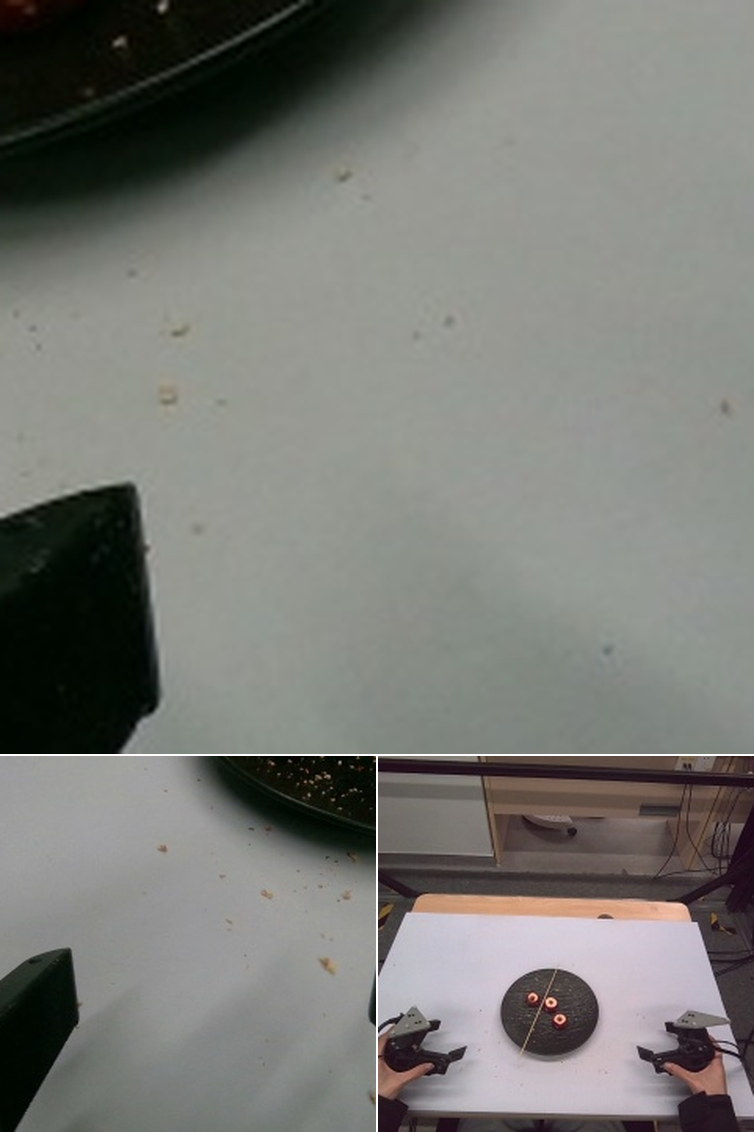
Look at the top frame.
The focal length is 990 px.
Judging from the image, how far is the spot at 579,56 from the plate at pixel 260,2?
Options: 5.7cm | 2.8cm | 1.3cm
5.7cm
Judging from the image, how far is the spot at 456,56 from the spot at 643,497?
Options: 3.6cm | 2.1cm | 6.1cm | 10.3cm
10.3cm
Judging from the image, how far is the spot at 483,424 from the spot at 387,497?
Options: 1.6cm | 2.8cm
1.6cm
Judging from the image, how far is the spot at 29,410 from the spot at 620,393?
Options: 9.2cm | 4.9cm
9.2cm
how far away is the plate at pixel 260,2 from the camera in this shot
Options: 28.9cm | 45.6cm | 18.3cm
18.3cm
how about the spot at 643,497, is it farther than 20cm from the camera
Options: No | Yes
No
